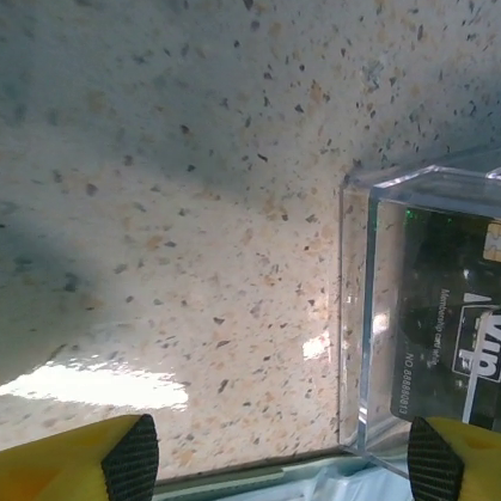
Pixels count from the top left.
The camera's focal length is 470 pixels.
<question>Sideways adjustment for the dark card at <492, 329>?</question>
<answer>Close to 2 in right.</answer>
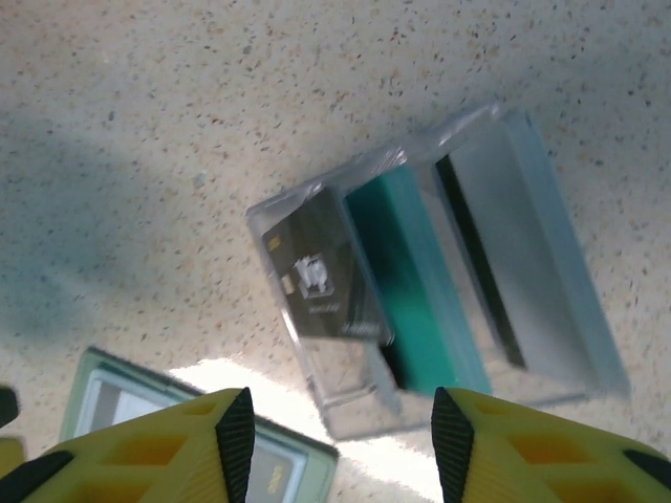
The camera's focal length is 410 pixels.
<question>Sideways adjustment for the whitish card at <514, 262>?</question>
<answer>Close to 2 in right.</answer>
